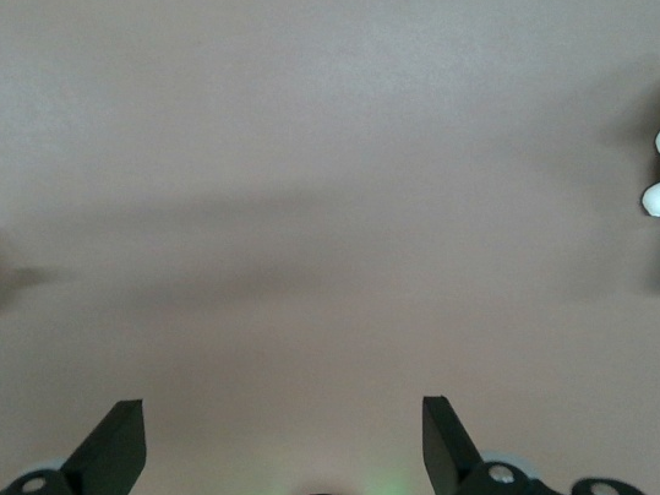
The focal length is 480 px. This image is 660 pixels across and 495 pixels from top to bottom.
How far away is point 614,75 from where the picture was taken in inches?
21.47

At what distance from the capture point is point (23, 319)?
63.7 cm

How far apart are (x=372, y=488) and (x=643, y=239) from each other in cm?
49.7

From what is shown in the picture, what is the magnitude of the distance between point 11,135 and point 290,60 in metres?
0.363

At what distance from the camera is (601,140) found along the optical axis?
1.853 ft

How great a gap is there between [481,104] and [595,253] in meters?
0.237

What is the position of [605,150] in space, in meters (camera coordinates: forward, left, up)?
(0.568, -0.328, 0.116)

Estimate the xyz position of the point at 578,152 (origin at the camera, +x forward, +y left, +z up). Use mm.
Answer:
(569, -297, 114)

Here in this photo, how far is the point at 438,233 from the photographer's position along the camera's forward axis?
0.598 metres

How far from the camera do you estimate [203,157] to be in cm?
57.7

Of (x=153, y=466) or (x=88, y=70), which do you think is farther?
(x=153, y=466)

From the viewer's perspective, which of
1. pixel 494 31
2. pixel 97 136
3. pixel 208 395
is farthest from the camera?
pixel 208 395

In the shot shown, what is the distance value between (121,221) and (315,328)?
288mm

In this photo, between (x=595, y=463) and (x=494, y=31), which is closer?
(x=494, y=31)

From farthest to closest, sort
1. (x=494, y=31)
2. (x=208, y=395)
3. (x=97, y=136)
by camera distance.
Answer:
(x=208, y=395), (x=97, y=136), (x=494, y=31)

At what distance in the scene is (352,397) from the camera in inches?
25.98

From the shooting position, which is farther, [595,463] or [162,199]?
[595,463]

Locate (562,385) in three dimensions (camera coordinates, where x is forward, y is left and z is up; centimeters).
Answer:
(65.0, -31.3, -18.5)

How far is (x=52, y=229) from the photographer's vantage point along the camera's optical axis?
23.77 inches

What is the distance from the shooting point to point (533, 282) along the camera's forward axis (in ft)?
2.011

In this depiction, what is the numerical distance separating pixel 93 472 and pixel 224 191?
1.623 ft

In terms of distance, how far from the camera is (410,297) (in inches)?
24.42
